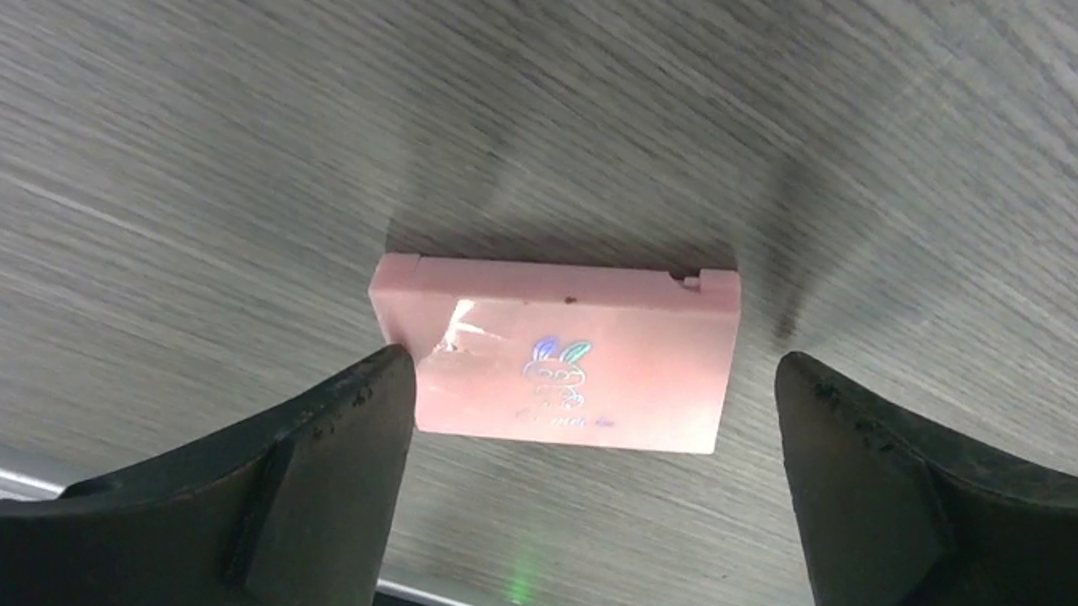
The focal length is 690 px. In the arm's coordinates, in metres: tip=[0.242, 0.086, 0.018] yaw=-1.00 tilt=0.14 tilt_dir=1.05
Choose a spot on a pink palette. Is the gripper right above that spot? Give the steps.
Pink palette: pixel (573, 355)
Where the gripper would land: (592, 359)
Gap right in the picture ≈ -0.004 m
Gap up in the picture ≈ 0.004 m
Picture right, in the arm's axes = (cos(yaw), sin(yaw)) = (cos(-1.00), sin(-1.00)) = (0.540, -0.841)
Picture up, in the arm's axes = (-sin(yaw), cos(yaw)) = (0.841, 0.540)
Move = gap right · picture right + gap up · picture up = -0.004 · (0.540, -0.841) + 0.004 · (0.841, 0.540) = (0.001, 0.006) m
Target = tip + move = (0.242, 0.086) + (0.001, 0.006) = (0.243, 0.092) m
Length of the move = √(0.001² + 0.006²) = 0.006 m
Lined up (within 0.02 m)? 0.006 < 0.02, so yes
